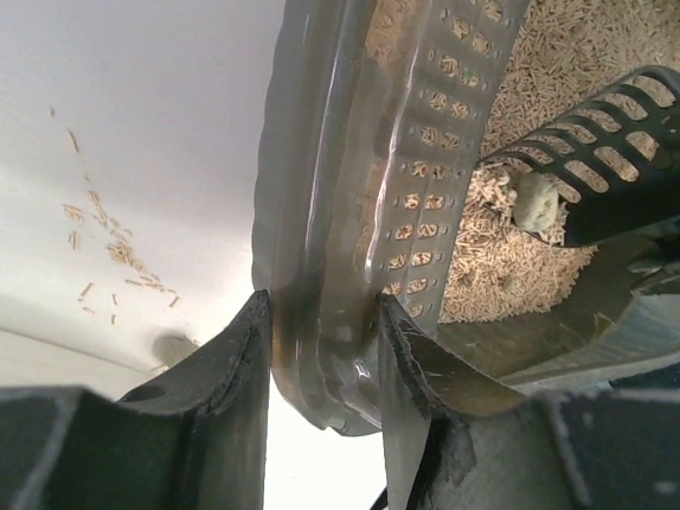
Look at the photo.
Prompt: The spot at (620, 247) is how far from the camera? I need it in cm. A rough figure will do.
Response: Looks like 36 cm.

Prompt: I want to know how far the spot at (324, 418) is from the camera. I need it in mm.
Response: It's 137 mm away.

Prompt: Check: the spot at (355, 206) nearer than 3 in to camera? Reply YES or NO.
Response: NO

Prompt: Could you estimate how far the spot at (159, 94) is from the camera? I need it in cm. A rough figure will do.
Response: The camera is 22 cm from the spot at (159, 94).

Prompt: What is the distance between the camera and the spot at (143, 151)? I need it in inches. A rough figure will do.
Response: About 9 in from the camera.

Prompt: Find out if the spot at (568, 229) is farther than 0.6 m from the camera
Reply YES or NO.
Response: NO

